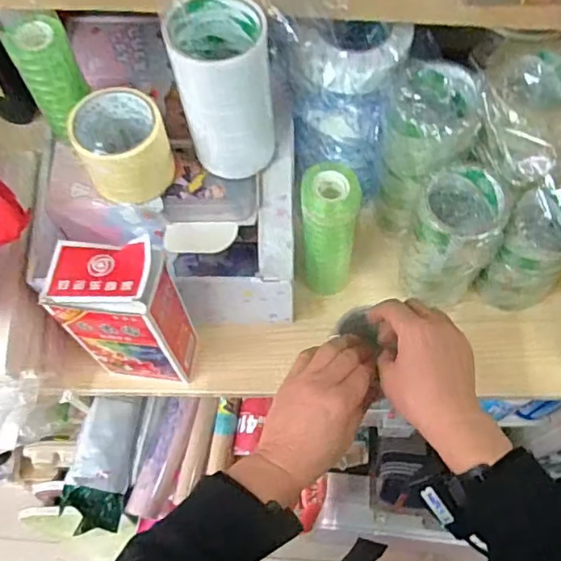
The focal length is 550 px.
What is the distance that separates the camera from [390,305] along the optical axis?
1.760 ft

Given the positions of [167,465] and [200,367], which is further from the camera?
[167,465]

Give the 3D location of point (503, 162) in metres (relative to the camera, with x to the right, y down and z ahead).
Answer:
(0.227, -0.115, 0.574)

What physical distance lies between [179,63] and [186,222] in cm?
16.4

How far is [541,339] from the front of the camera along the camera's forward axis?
0.629 meters

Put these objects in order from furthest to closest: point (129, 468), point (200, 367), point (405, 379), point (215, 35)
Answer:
point (129, 468) → point (200, 367) → point (215, 35) → point (405, 379)

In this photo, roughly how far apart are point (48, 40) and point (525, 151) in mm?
469

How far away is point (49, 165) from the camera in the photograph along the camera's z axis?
0.654 meters

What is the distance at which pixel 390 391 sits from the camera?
1.671 feet

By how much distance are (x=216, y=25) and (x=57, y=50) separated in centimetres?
15.5

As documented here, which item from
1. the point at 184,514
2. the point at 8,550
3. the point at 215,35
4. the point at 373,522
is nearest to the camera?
the point at 184,514

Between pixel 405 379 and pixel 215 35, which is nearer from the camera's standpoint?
pixel 405 379

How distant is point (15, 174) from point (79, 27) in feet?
0.784

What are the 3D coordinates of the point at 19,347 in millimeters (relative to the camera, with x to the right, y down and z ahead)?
(-260, 71, 562)

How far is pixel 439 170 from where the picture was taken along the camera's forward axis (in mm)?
575

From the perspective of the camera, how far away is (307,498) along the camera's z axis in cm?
80.1

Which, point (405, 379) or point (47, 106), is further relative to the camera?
point (47, 106)

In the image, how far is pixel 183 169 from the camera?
0.648 metres

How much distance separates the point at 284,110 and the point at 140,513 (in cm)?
56.9

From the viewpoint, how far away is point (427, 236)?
22.36 inches

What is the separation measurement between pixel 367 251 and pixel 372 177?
89mm

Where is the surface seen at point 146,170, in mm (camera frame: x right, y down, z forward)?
(-136, -107, 604)

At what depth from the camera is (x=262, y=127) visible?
2.019 feet
